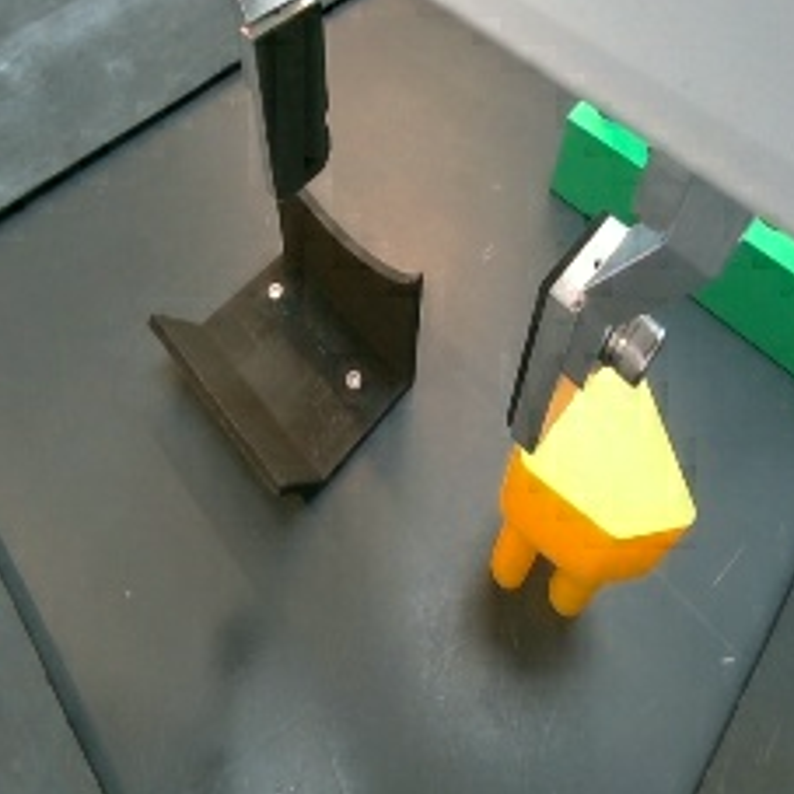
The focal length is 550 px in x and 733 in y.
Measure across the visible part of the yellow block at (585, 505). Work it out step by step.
True size ≈ 10.6 cm
Edge pixels: (500, 584), (667, 430)
Apparent size = √((667 - 500)² + (584 - 430)²) = 227 px
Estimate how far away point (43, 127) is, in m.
0.418
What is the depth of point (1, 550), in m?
0.297
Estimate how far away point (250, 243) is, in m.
0.397
